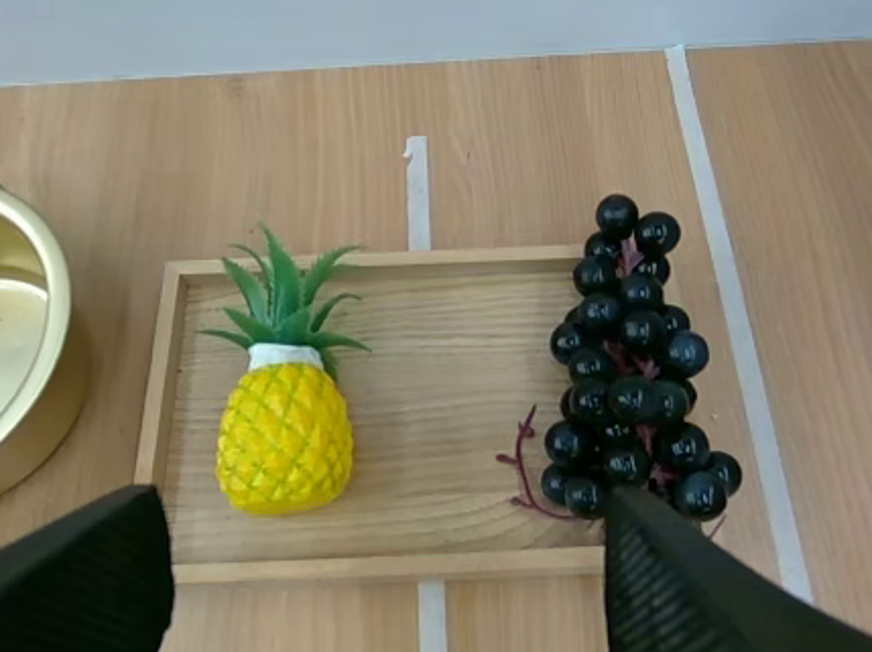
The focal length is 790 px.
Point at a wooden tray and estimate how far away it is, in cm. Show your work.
Location: (458, 323)
Endpoints: (360, 254), (370, 576)
Size in pixels = √((370 − 360)² + (576 − 254)²) = 322 px
True size ≈ 15.7 cm
Depth = focal length × true size ÷ size in pixels = 790 × 15.7 ÷ 322 = 38.5 cm
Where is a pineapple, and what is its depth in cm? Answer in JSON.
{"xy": [287, 431], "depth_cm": 32.0}
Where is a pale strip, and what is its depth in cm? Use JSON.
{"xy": [791, 567], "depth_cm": 35.6}
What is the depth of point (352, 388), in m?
0.389
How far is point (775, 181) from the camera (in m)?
0.447
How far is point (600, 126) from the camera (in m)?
0.466
